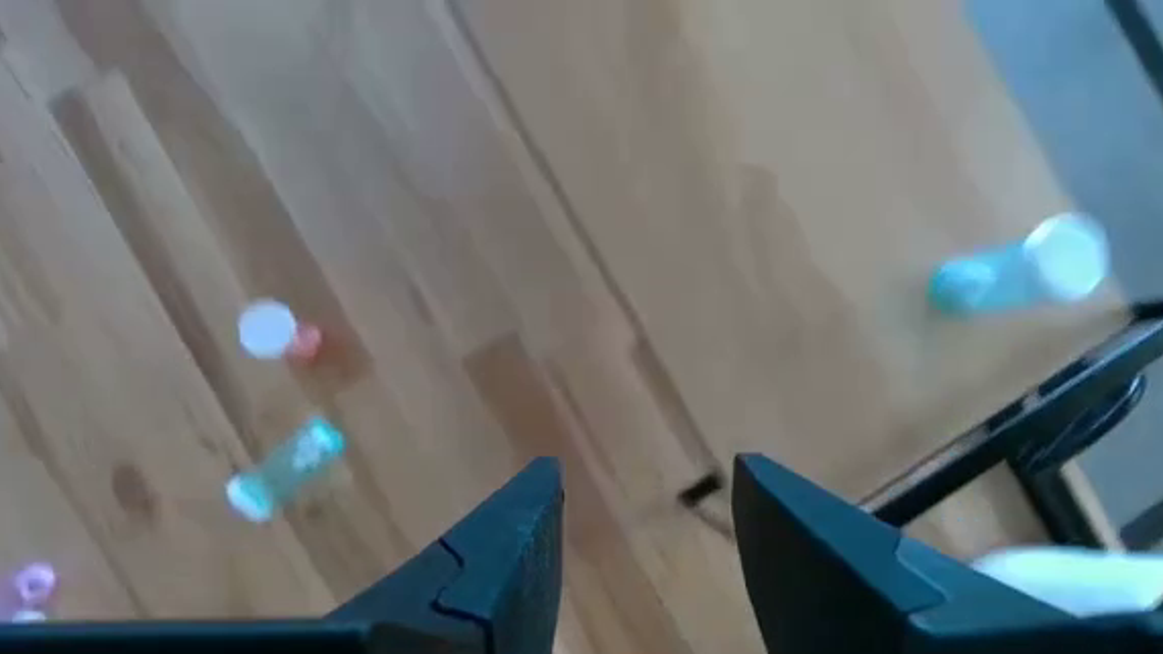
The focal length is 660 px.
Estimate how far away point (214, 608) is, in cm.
37.4
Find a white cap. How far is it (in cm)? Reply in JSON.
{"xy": [267, 324], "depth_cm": 32.6}
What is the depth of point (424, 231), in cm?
40.2
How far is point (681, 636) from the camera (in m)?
0.407
